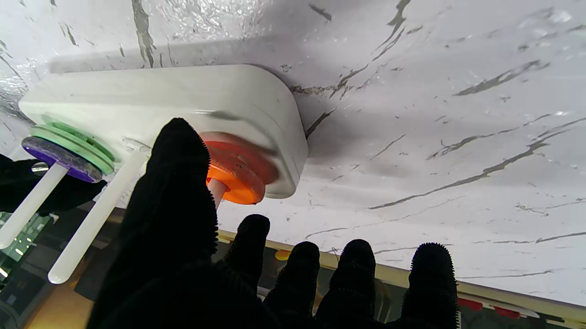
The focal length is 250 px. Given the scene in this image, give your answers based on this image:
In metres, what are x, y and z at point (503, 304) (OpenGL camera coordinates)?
(0.405, -0.244, -0.453)

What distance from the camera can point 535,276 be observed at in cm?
22.1

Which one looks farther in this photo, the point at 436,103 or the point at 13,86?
the point at 13,86

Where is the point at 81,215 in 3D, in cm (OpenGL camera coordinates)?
(-89.0, -19.1, -109.1)

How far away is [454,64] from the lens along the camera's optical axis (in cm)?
9.2

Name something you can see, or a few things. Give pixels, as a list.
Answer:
- orange ring [238,177]

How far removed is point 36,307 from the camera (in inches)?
35.52

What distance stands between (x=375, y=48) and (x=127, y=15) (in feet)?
0.391

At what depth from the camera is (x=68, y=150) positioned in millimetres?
170

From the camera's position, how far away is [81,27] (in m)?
0.139

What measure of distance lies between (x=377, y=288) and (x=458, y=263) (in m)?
0.349

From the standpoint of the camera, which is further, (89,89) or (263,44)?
(89,89)

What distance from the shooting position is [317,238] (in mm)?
340

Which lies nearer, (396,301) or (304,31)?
(304,31)

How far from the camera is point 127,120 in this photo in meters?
0.141

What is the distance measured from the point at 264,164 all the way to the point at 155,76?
7.7 centimetres

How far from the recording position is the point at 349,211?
232 millimetres

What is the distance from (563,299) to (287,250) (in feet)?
1.660
